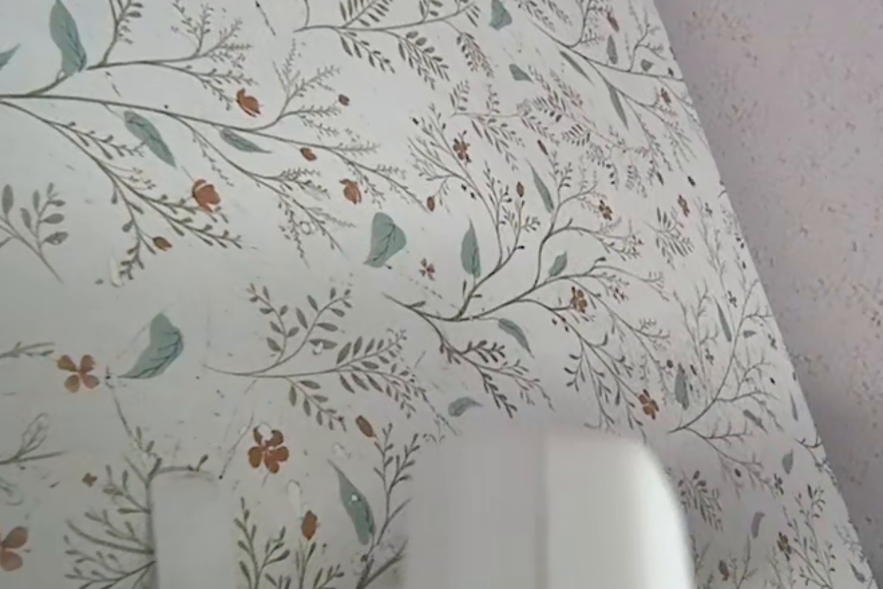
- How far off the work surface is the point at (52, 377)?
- About 0.0 cm
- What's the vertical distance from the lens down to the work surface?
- About 26.3 cm
